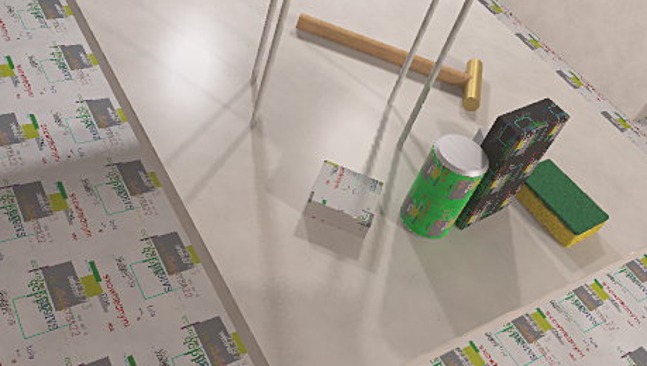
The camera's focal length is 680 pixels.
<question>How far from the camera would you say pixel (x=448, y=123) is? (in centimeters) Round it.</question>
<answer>The camera is 100 cm from pixel (x=448, y=123).</answer>
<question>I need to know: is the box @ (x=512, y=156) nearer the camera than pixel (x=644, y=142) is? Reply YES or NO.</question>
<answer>YES.</answer>
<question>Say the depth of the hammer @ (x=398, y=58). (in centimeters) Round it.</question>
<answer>It's about 104 cm away.</answer>
